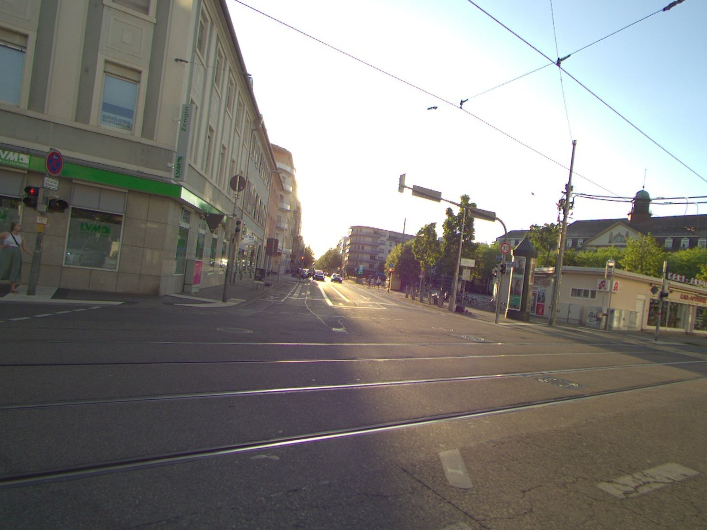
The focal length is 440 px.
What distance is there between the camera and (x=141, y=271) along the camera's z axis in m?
14.9

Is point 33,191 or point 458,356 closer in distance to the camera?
point 458,356

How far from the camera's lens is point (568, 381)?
831 centimetres

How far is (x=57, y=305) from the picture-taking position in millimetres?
11250

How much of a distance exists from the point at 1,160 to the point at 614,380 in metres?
16.6

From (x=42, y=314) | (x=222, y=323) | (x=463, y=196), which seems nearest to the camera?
(x=42, y=314)

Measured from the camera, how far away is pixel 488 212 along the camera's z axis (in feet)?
75.7

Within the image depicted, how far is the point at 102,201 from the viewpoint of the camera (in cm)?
1401

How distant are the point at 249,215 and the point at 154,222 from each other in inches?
730

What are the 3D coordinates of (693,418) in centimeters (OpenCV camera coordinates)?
(521, 227, 635)

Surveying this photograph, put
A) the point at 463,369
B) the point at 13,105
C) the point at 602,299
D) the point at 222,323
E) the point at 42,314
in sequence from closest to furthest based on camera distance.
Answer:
the point at 463,369, the point at 42,314, the point at 222,323, the point at 13,105, the point at 602,299

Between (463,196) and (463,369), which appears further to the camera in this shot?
(463,196)

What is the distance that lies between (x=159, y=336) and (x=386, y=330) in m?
6.98

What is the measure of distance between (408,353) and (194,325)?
16.5 ft

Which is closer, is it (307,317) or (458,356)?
(458,356)

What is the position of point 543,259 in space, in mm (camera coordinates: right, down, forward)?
(22574, -658, 50499)

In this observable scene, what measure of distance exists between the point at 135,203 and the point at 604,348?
17450 mm

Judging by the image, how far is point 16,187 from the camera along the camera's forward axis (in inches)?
506

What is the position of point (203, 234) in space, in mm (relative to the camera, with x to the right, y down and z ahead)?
(-6804, -1316, 20309)

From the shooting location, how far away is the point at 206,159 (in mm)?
20406

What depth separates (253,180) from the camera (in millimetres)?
33951

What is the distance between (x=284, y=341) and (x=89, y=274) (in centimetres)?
847

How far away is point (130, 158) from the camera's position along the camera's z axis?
14657 millimetres
